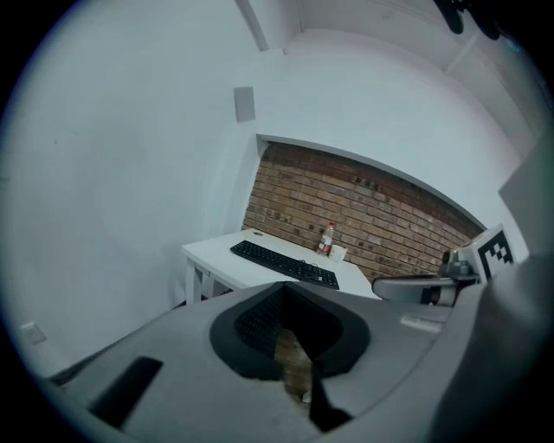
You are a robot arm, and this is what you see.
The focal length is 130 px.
Operator: How far from the camera would you say the spot at pixel column 315, row 282 is?
Robot: 42.5 cm
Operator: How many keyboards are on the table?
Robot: There is one keyboard on the table.
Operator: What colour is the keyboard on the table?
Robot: The keyboard is black.
Operator: More than 30 cm between the camera and the keyboard seen at column 284, row 262? Return a boolean.
Robot: true
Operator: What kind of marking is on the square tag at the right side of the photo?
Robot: A black and white blocky pattern
Operator: For the spot at pixel column 369, row 187 and the spot at pixel column 206, row 243, whose distance to the camera is larger?
Robot: the spot at pixel column 369, row 187
